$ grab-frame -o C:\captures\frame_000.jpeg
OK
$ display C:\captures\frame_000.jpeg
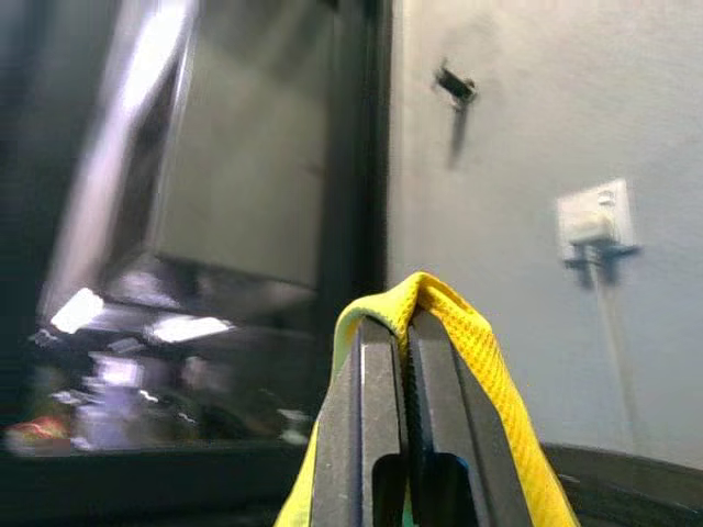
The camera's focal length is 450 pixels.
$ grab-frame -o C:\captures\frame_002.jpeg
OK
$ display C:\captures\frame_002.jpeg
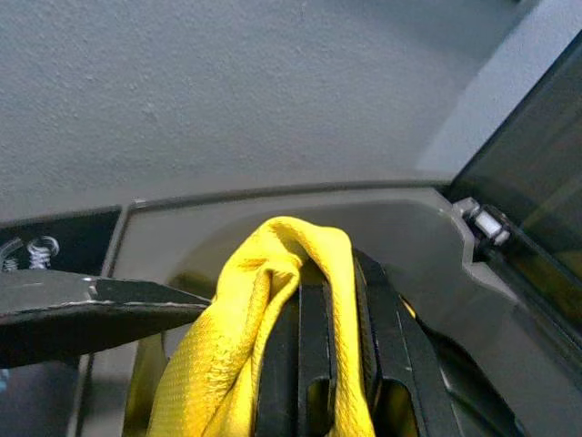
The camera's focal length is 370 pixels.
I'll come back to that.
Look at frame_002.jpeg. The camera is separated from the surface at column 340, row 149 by 439 mm.
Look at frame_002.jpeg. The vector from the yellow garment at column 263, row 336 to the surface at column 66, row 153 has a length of 303 mm.
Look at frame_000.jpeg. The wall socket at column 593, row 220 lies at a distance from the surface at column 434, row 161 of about 346 mm.
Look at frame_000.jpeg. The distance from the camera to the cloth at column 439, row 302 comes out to 103 mm.
